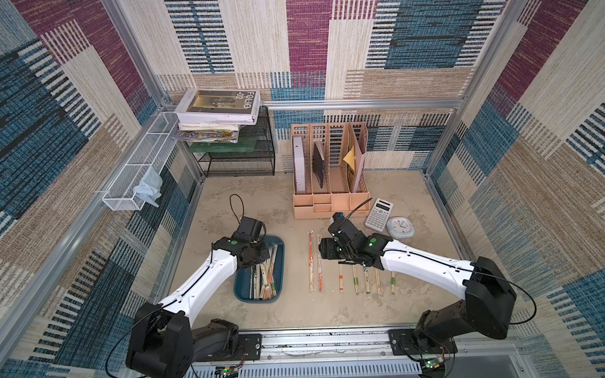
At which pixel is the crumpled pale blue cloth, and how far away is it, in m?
(151, 182), 0.713 m
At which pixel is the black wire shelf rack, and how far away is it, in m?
(252, 154), 1.180 m
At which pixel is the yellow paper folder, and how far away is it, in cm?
(350, 159), 91.6 cm
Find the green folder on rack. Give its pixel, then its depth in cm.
(241, 146), 97.0 cm
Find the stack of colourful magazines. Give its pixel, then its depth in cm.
(231, 135), 81.7 cm
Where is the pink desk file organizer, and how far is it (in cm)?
(330, 174), 120.2 cm
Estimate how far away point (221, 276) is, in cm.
53.7
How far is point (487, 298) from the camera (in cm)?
42.5
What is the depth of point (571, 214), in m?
0.599
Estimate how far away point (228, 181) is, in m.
1.219
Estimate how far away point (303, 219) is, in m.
1.053
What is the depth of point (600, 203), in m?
0.540
